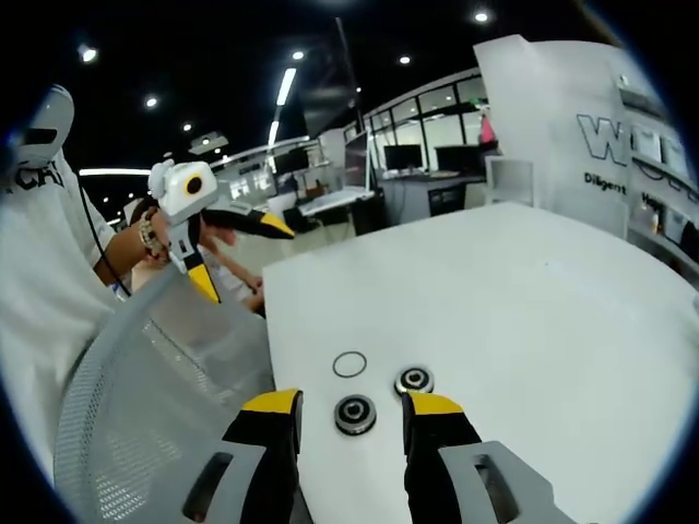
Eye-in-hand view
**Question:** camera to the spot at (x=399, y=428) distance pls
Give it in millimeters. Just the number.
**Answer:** 191

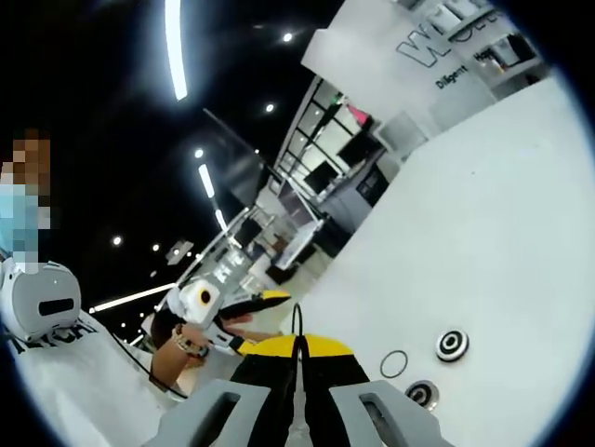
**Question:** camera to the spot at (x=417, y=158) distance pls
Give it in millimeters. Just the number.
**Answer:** 780

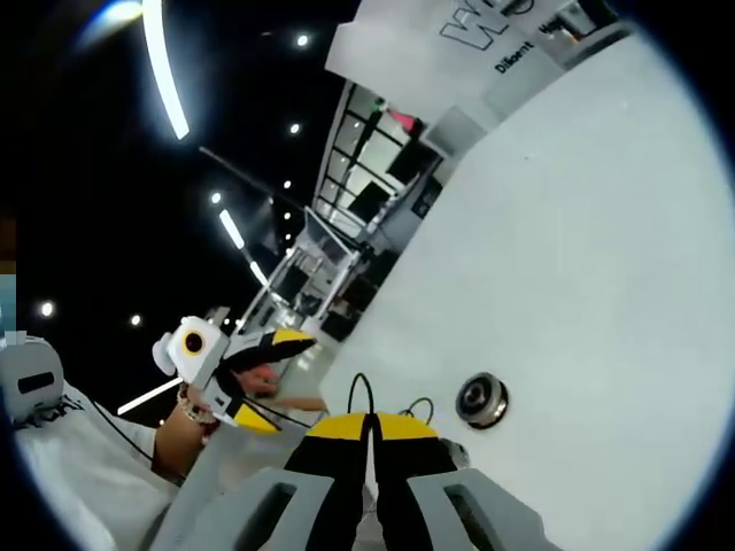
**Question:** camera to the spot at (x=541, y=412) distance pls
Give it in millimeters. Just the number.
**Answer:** 119

